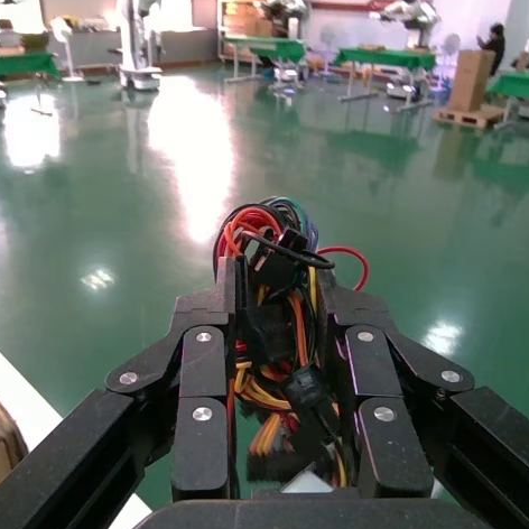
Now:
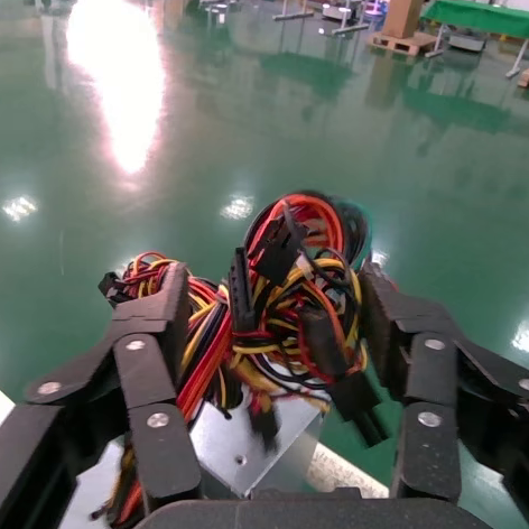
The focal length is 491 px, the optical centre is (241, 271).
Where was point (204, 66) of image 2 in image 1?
[273, 146]
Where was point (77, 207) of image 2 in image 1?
[157, 282]
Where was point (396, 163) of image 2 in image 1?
[469, 234]
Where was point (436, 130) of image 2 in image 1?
[510, 200]
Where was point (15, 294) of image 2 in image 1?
[99, 365]
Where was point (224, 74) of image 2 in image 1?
[293, 153]
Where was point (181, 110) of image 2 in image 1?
[252, 189]
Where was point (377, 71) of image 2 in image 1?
[444, 144]
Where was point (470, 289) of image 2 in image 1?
out of view
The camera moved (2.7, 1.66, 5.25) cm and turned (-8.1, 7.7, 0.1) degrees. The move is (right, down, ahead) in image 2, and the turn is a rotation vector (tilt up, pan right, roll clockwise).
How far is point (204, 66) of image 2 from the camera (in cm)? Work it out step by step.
In image 1: (273, 146)
Lens distortion: small
Without the rotation = (273, 146) rotated by (8.1, -7.7, -0.1) degrees = (206, 69)
Shift in y = 69 - 66 = 3 px, too small to triangulate
Depth ≈ 433.4 cm
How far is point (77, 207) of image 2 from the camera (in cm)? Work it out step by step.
In image 1: (157, 282)
Lens distortion: small
Without the rotation = (157, 282) rotated by (8.1, -7.7, -0.1) degrees = (86, 212)
Shift in x = 86 - 77 = 9 px, too small to triangulate
Depth ≈ 226.1 cm
